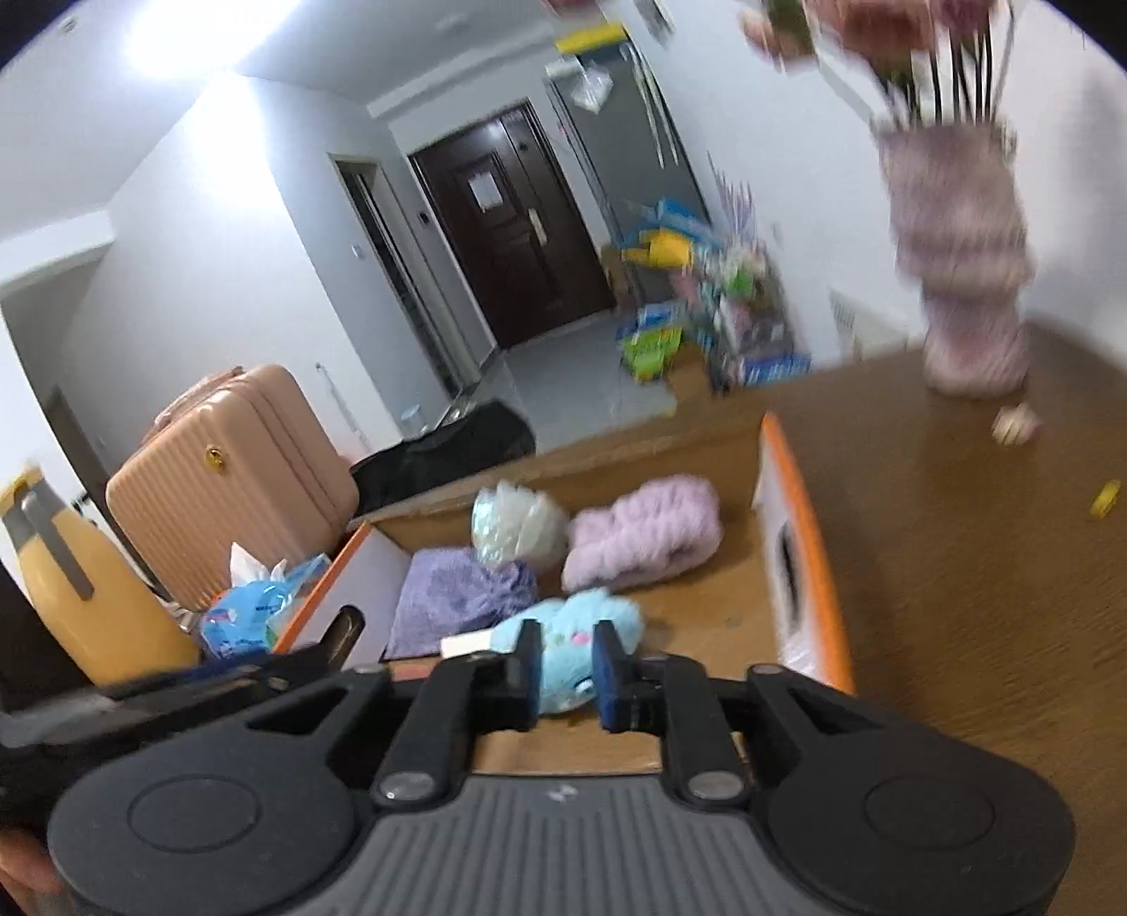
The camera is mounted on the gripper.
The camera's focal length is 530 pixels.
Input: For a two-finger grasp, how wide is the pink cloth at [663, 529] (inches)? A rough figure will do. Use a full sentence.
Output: From the image, the width of the pink cloth at [663, 529] is estimated at 2 inches.
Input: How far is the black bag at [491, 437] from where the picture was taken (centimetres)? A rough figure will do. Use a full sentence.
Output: The black bag at [491, 437] has a depth from the camera of 116 centimetres.
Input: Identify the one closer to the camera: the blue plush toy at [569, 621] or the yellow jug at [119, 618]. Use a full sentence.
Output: Between the blue plush toy at [569, 621] and the yellow jug at [119, 618], the one that comes first in depth is the blue plush toy.
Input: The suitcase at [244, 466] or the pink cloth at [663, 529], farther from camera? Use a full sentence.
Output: Of the suitcase at [244, 466] and the pink cloth at [663, 529], the more remote from the camera is the suitcase.
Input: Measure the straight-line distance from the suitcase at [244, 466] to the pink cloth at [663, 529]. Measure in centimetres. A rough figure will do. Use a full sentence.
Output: Measured in 3D, the distance from the suitcase at [244, 466] to the pink cloth at [663, 529] is 41 centimetres.
